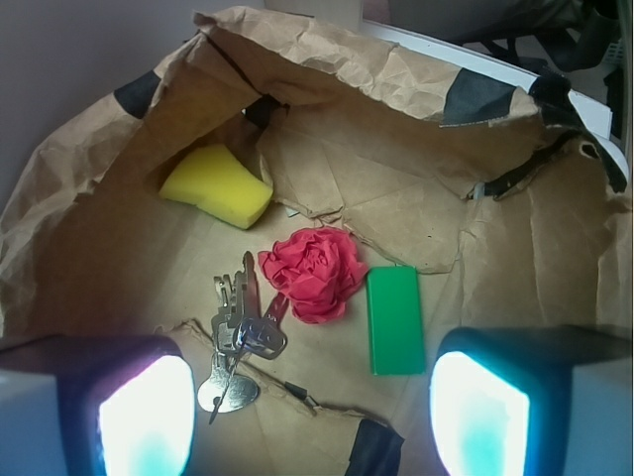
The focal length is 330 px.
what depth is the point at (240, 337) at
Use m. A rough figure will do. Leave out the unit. 0.19
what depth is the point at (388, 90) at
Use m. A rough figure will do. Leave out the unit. 0.12
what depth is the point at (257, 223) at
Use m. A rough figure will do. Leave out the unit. 0.22
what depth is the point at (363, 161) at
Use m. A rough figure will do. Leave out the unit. 0.22
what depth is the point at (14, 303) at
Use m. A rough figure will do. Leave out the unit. 0.11
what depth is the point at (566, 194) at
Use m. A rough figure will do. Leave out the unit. 0.12
